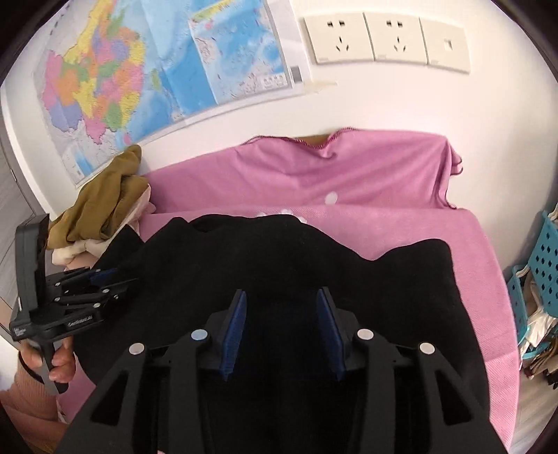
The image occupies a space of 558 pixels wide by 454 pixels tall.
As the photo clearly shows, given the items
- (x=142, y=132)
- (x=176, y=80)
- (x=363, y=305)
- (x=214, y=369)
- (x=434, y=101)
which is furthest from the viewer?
(x=142, y=132)

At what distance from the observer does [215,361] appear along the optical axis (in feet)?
0.220

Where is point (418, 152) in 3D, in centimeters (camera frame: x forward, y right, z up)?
(26.2, 21.7, 13.9)

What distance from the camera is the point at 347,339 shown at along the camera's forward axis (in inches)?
2.94

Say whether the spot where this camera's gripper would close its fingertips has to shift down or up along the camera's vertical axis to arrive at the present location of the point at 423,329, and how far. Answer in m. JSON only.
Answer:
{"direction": "down", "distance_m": 0.021}

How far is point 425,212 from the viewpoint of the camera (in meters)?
0.225

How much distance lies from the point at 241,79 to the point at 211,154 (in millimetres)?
158

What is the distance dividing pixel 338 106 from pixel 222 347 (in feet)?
1.095

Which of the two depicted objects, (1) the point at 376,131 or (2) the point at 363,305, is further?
(1) the point at 376,131

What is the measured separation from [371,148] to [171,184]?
1.365 ft

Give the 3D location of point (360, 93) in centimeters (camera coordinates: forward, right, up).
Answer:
(24.4, 11.9, 21.9)

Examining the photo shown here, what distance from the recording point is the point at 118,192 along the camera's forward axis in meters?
0.315

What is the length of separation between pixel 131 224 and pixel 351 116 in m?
0.440

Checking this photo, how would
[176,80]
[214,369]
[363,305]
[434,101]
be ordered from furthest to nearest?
[176,80] > [434,101] > [363,305] > [214,369]

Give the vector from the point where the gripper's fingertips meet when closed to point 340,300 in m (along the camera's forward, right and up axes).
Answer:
(0.017, 0.043, -0.006)

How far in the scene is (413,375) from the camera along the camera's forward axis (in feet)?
0.180

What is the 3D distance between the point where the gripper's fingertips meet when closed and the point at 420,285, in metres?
0.106

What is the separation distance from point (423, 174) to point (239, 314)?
1.109ft

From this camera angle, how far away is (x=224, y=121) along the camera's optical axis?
327mm

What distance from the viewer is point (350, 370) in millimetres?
62

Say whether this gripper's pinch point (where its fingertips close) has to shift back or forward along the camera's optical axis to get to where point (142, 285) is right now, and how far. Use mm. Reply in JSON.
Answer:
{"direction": "forward", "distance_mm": 66}

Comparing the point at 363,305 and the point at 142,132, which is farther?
the point at 142,132

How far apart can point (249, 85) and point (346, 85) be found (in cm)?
14.8

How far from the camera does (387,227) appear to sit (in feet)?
0.738

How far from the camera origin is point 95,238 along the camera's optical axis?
0.276 metres

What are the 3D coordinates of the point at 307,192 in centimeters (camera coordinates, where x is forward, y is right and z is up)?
(36.0, 4.8, 8.5)
